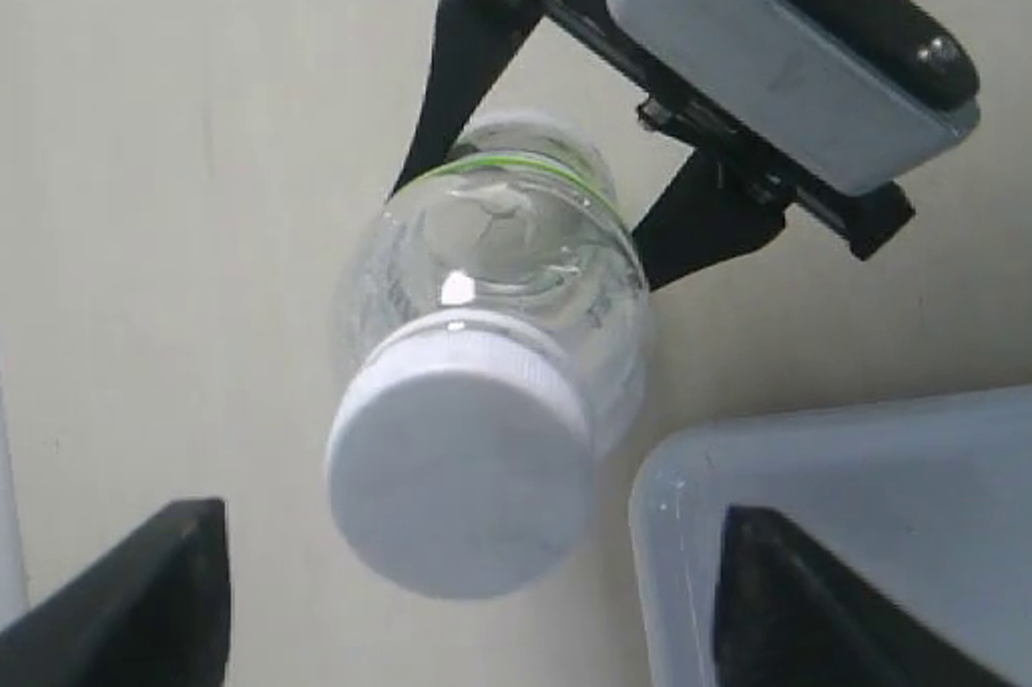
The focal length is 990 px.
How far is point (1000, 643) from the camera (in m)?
0.302
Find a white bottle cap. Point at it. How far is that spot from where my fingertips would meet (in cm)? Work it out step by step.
Where the fingertips would meet: pixel (485, 576), depth: about 12.0 cm
White bottle cap: pixel (460, 467), depth: about 13.9 cm
Ahead = object depth - fingertip depth = 13.9 - 12.0 = 1.9 cm
Right of the fingertips: about -0.3 cm
Down from the fingertips: about -1.0 cm
Distance = sqrt(ahead^2 + right^2 + down^2) = sqrt(1.9^2 + (-0.3)^2 + (-1.0)^2) = 2.2 cm
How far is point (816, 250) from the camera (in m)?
0.334
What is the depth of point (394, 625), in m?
0.384
